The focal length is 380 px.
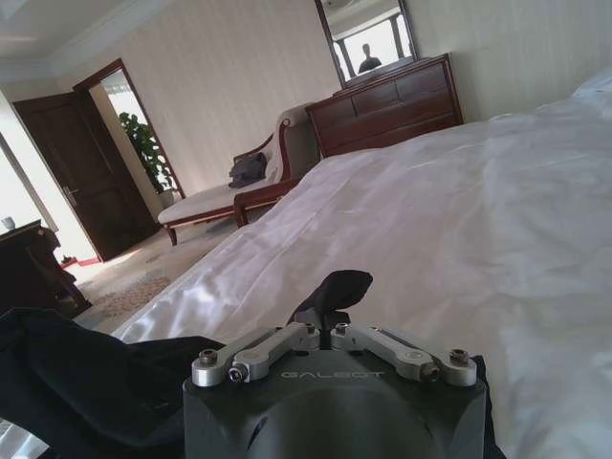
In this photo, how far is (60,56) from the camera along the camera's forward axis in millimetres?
4498

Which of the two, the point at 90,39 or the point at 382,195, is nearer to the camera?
the point at 382,195

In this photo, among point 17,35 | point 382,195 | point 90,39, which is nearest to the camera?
point 382,195

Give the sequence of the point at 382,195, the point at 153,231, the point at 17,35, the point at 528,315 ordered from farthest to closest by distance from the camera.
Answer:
the point at 153,231 > the point at 17,35 > the point at 382,195 > the point at 528,315

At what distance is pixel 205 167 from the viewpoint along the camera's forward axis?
14.429 feet

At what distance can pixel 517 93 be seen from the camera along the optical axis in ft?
9.730

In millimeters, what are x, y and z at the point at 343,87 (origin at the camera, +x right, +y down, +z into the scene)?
(382, -1317, 3386)

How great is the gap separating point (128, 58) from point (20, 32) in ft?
3.178

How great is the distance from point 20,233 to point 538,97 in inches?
161.26

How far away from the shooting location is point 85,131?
15.134ft

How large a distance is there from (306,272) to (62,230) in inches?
193.02

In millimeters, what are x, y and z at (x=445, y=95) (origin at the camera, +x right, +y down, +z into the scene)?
(1054, -1011, 2736)

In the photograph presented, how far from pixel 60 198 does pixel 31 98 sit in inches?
44.86

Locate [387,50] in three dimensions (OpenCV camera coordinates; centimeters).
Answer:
(72.6, -154.0, 314.0)

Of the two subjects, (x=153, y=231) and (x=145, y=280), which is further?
(x=153, y=231)

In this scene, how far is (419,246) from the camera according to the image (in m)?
0.605

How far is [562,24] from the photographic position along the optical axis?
2696 mm

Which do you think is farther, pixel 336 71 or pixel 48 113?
pixel 48 113

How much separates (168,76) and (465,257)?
4.292 m

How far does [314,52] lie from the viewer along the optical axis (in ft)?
11.170

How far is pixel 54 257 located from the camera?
3.117m

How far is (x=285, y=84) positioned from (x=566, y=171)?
10.925 feet

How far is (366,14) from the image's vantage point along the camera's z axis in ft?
10.115
